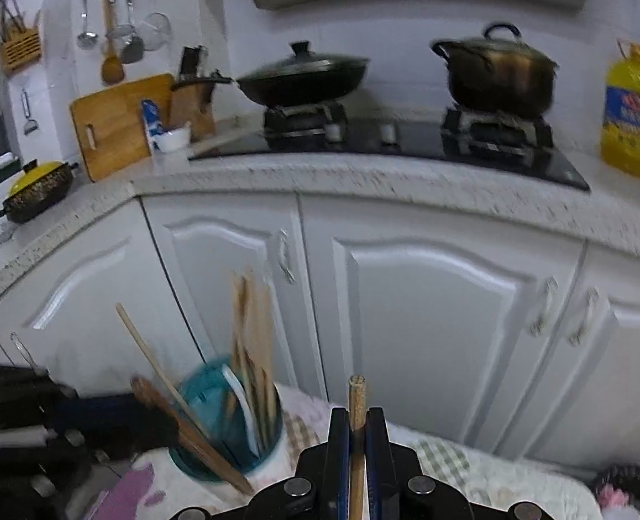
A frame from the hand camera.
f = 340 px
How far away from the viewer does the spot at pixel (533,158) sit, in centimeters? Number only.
50.3
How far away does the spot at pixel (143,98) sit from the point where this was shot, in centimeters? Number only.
93.3
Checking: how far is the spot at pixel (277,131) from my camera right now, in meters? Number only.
0.772
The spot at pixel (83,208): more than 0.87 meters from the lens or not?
no
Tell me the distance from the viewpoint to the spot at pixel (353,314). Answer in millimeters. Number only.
636
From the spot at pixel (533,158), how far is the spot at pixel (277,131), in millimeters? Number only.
552
